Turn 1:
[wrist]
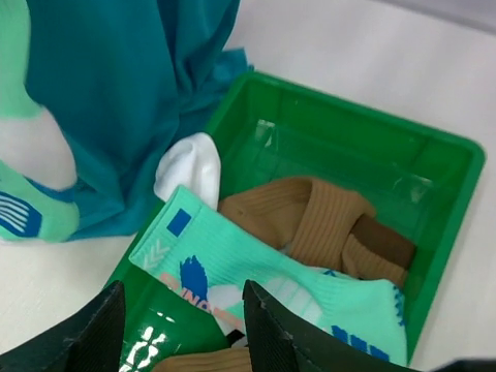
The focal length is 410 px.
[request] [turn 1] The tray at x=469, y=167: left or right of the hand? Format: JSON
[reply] {"result": "right"}
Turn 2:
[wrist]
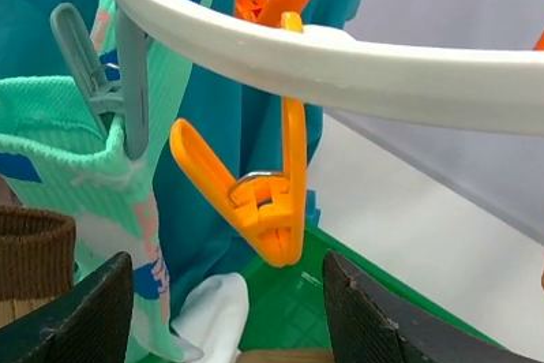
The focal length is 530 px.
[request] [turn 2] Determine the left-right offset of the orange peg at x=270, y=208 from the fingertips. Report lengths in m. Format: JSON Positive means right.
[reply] {"right_m": 0.012}
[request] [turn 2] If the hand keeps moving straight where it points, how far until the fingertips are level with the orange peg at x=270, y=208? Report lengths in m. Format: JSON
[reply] {"result_m": 0.011}
